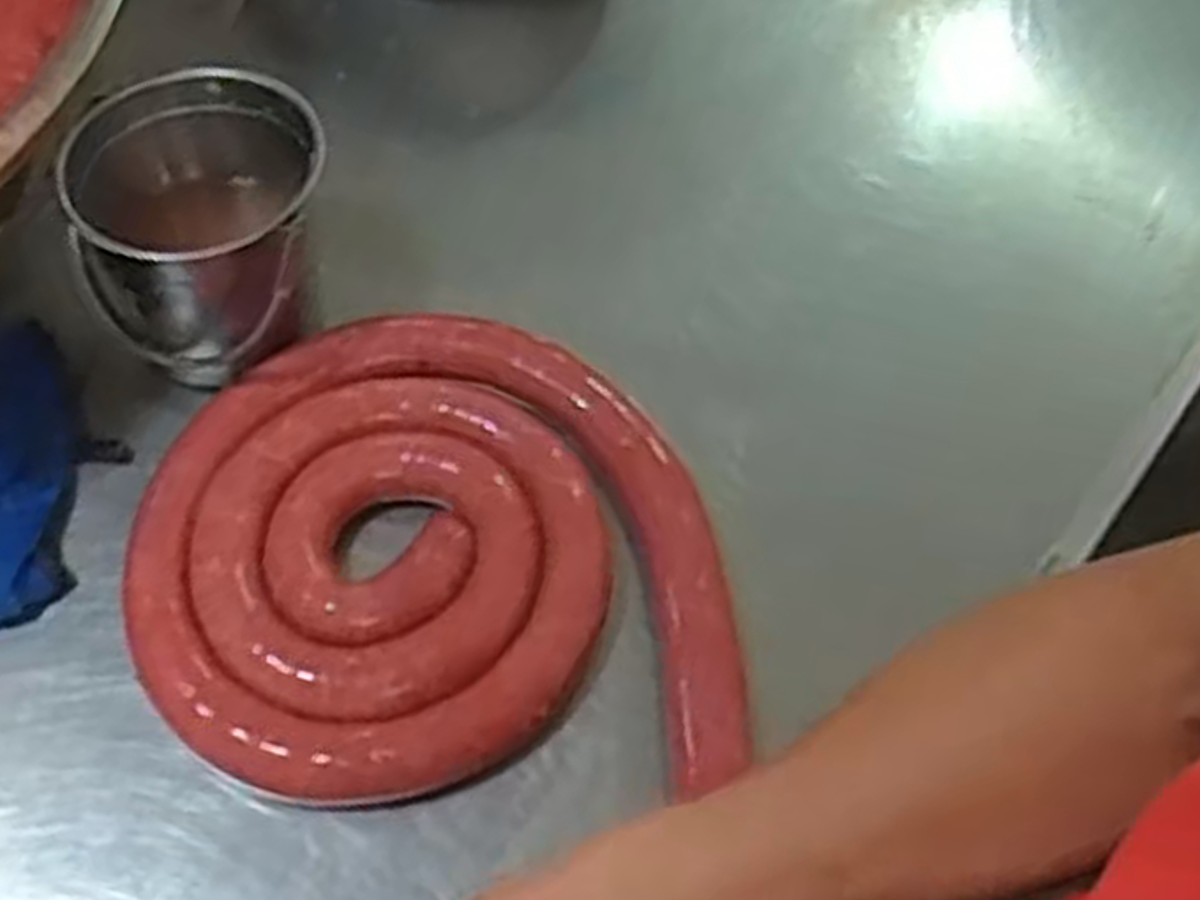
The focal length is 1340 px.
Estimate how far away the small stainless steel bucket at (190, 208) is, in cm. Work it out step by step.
Endpoints: (193, 67), (193, 389)
Physical size ≈ 17.4 cm
Size in the image = 389 − 67 = 322 px
Distance from the camera = focal length × physical size / size in the image = 1340 × 17.4 / 322 = 72.4 cm
